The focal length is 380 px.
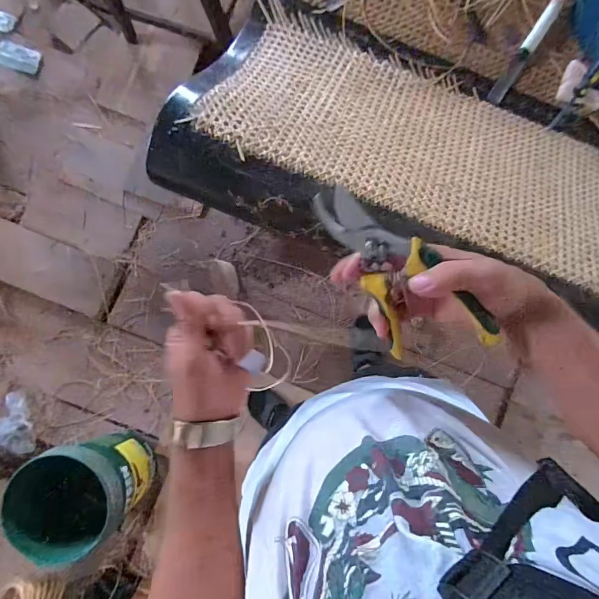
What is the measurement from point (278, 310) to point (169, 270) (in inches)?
15.98

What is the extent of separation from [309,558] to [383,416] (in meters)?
0.123

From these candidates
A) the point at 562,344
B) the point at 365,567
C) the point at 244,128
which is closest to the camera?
the point at 365,567

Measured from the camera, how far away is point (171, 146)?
52.5cm

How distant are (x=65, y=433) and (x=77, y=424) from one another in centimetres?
4.7

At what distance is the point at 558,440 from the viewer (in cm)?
33.7

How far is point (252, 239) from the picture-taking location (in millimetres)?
1389

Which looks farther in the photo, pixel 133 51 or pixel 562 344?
pixel 133 51

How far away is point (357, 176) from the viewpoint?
518 millimetres

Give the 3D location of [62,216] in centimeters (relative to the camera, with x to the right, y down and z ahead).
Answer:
(-83.8, -29.2, 143.6)

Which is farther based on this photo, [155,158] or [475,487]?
[155,158]

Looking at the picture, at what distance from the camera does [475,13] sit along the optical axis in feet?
2.088

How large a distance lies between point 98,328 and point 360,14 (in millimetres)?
1238

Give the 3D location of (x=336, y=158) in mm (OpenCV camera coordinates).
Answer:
(53, -192, 529)

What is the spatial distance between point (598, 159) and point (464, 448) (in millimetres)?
600

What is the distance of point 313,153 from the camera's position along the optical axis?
52.6cm

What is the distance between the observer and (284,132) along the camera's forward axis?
1.768 feet

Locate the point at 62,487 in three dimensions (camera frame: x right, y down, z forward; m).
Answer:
(-0.686, 0.549, 1.145)

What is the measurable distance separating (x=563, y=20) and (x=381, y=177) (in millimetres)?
440

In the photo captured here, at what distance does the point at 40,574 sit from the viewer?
1.075m

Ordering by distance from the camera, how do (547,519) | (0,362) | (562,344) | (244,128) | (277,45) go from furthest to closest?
(0,362) → (277,45) → (244,128) → (562,344) → (547,519)

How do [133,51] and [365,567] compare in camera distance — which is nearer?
[365,567]

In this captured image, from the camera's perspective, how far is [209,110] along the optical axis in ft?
1.735
